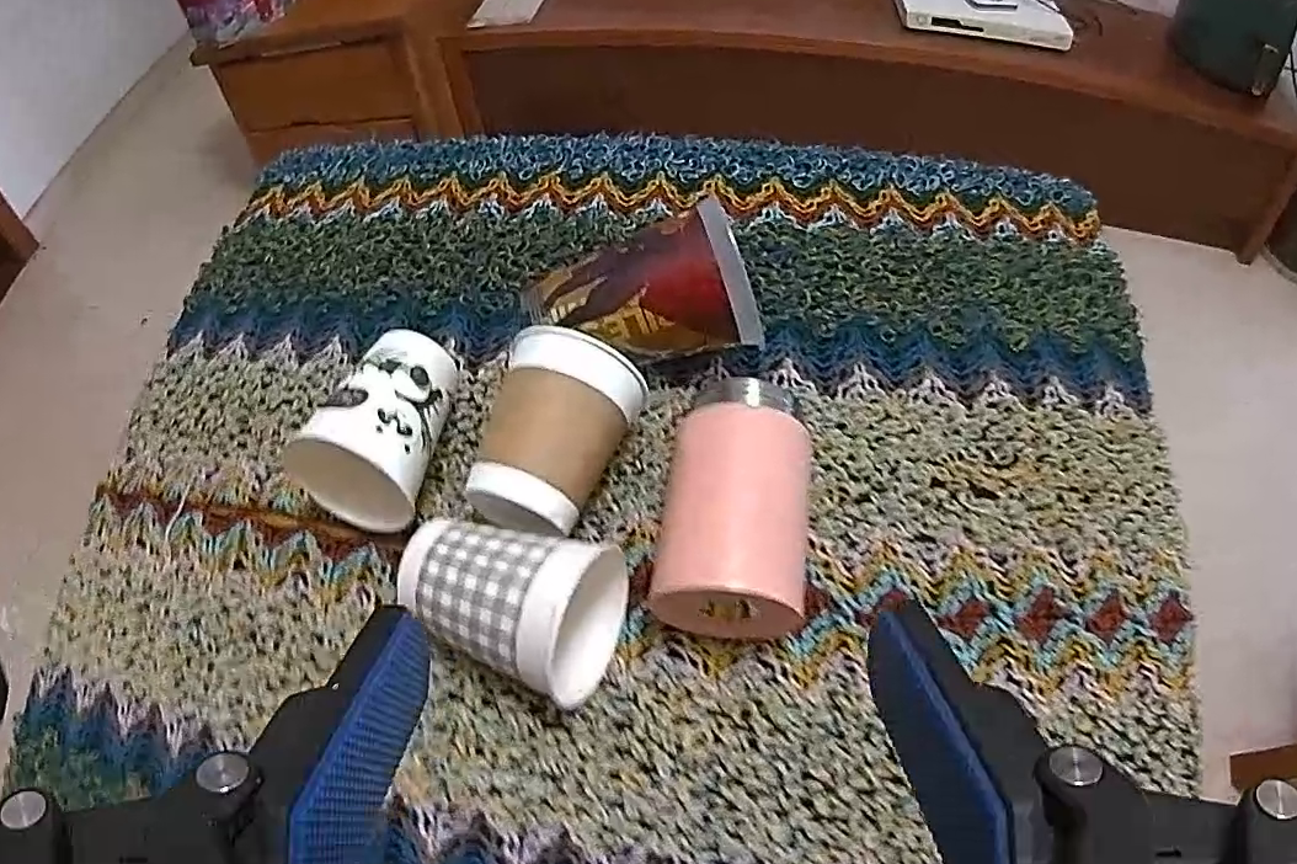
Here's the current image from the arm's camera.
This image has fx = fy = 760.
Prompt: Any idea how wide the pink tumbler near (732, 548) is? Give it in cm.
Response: Close to 6.0 cm.

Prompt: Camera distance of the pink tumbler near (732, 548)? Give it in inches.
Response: Around 11.6 in.

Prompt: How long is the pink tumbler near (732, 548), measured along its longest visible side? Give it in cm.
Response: It measures roughly 11.5 cm.

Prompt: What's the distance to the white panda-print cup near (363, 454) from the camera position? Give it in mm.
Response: Maybe 324 mm.

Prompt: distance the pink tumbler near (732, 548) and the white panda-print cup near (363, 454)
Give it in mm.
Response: That's roughly 167 mm.

